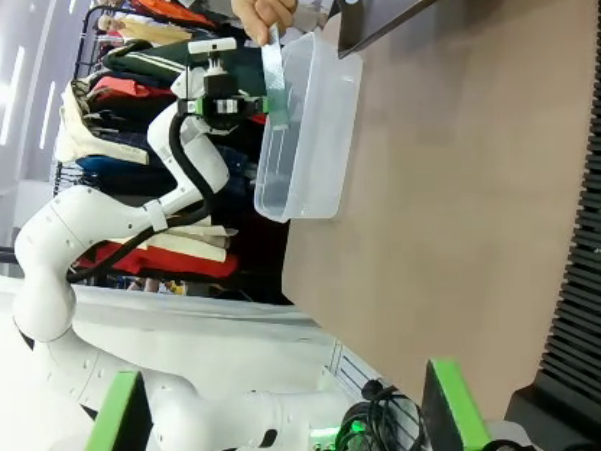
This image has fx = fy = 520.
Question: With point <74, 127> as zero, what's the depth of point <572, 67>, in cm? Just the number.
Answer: -122

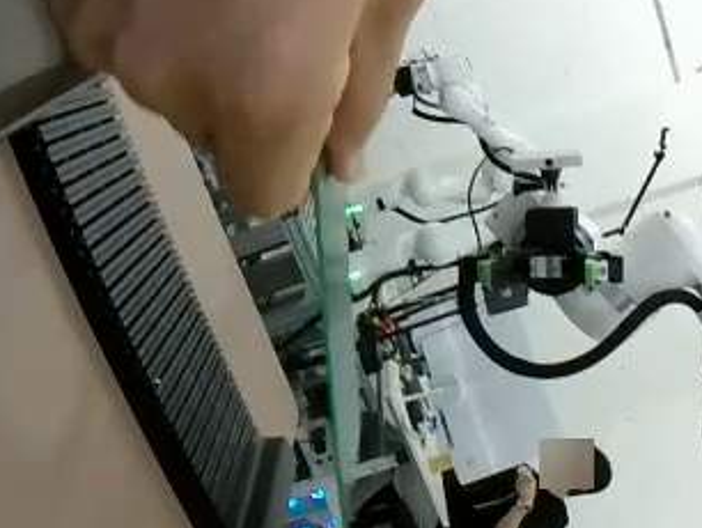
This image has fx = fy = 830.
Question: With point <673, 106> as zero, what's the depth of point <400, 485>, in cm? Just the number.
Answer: -146

